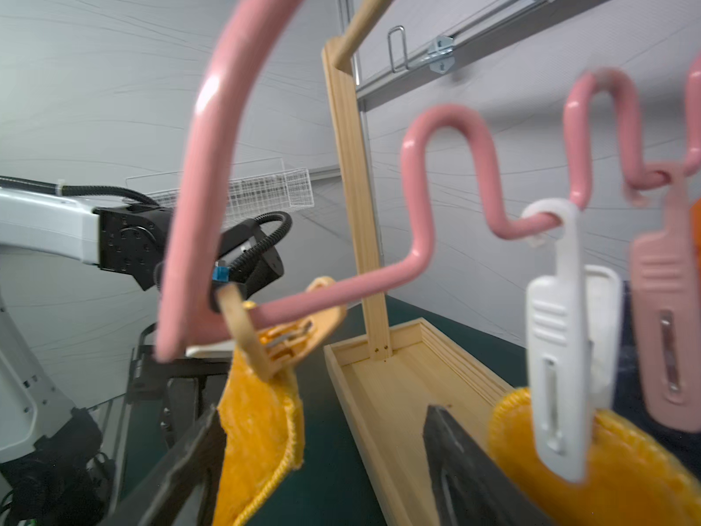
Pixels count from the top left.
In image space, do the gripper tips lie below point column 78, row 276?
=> Yes.
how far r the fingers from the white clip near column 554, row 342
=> 8 cm.
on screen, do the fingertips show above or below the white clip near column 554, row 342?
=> Below.
